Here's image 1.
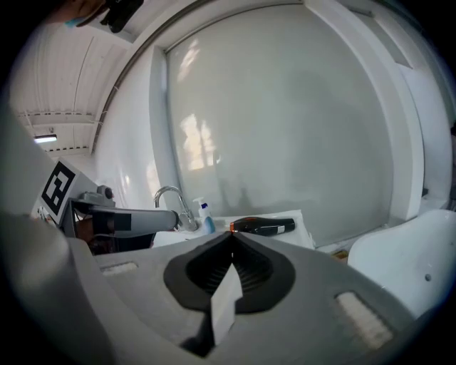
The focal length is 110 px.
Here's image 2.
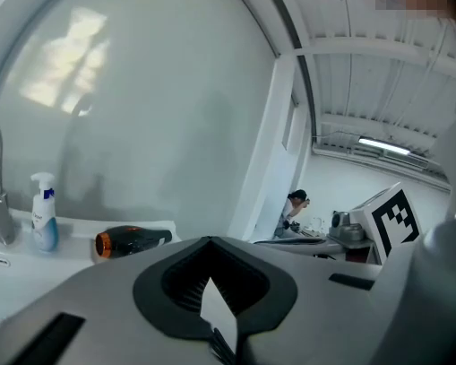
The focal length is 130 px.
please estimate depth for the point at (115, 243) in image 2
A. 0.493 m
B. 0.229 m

B

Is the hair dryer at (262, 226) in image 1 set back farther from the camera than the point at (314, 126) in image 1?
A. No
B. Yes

A

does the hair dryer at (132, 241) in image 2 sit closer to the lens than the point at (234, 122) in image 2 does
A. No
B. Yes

B

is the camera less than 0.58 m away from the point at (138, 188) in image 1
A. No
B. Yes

A

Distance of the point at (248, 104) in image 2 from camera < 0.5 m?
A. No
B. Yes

A

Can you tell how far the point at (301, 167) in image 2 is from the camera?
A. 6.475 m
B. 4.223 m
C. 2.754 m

C

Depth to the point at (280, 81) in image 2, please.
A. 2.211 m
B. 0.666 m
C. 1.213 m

C

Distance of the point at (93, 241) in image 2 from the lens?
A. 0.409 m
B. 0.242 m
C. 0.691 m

B

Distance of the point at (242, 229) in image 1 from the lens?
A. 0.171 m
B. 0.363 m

B

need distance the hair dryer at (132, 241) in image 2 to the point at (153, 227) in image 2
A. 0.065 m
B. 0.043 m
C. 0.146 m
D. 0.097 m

C

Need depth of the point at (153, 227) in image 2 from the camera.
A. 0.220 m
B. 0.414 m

B

